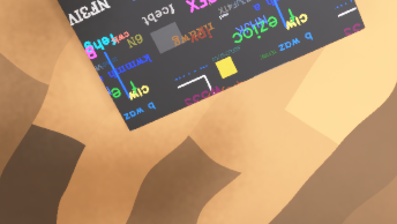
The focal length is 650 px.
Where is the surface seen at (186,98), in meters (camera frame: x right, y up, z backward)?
(-0.007, 0.007, -0.358)

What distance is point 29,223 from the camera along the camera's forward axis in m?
0.41

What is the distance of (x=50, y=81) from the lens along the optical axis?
0.38 m

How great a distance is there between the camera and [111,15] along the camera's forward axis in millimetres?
341

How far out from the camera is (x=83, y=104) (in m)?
0.38

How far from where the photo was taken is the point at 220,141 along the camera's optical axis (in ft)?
1.28

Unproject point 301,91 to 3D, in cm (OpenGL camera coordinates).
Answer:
(6.0, 1.2, -37.7)

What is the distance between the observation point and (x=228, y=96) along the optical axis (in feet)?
1.24

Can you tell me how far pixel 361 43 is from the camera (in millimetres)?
366

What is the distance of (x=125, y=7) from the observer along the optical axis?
0.34 metres

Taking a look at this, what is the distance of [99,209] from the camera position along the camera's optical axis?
40.8cm
